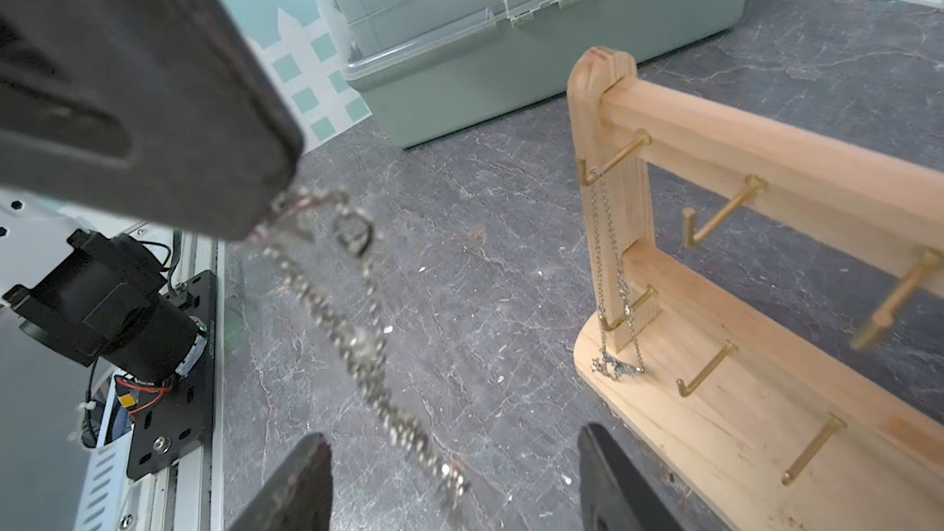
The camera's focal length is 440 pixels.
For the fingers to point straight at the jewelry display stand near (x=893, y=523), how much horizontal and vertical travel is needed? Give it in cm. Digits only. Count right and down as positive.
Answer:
19.1, 10.8
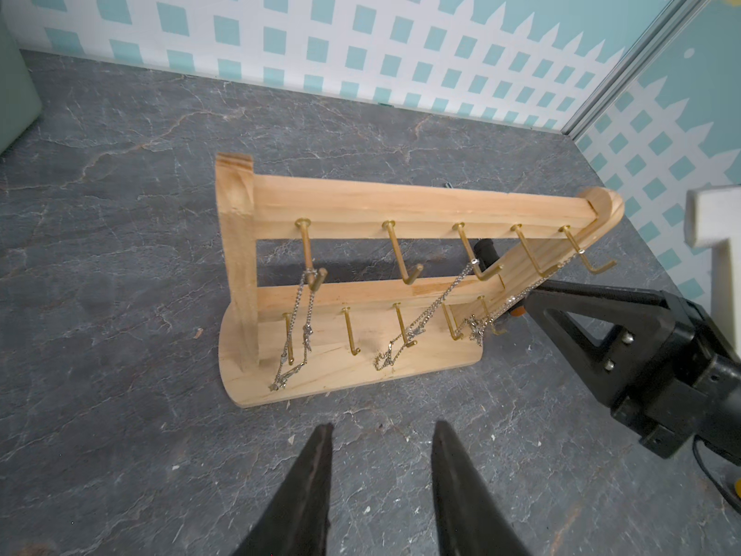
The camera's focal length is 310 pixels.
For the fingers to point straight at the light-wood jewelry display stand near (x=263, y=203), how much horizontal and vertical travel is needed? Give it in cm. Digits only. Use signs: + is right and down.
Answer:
-4.4, -5.6
